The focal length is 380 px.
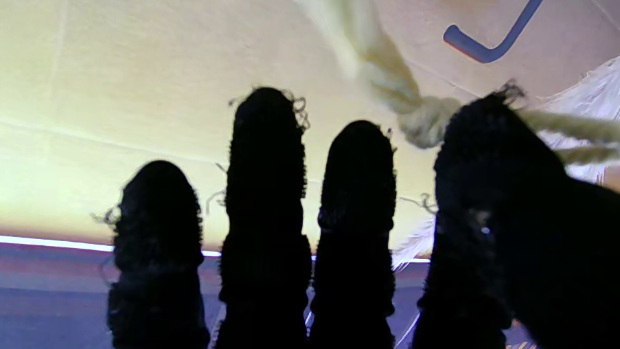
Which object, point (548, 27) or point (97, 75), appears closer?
point (97, 75)

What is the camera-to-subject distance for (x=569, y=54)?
1.051 feet

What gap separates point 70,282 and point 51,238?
32mm

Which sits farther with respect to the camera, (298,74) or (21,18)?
(298,74)

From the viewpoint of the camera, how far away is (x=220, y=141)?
8.89 inches

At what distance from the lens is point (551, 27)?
0.983 feet

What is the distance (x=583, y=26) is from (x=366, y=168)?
0.317 meters

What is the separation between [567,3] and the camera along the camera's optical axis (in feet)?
0.973

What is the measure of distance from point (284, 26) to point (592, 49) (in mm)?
277

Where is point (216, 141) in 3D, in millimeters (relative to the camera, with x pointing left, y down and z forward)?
(56, -19, 225)

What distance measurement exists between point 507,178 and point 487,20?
248 mm

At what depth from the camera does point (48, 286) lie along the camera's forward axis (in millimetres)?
210

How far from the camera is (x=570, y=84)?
0.338 m

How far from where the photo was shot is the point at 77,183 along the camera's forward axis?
0.641 feet

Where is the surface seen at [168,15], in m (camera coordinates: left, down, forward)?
(0.070, -0.079, 0.189)

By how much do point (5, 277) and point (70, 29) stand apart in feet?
0.461

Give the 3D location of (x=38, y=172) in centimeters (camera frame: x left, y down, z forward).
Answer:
(13.8, -0.1, 18.6)

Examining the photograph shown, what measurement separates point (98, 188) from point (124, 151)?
0.026 meters

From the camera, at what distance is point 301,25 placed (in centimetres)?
22.4

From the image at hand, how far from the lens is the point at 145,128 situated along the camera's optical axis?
20.1 cm

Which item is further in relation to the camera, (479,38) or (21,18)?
(479,38)
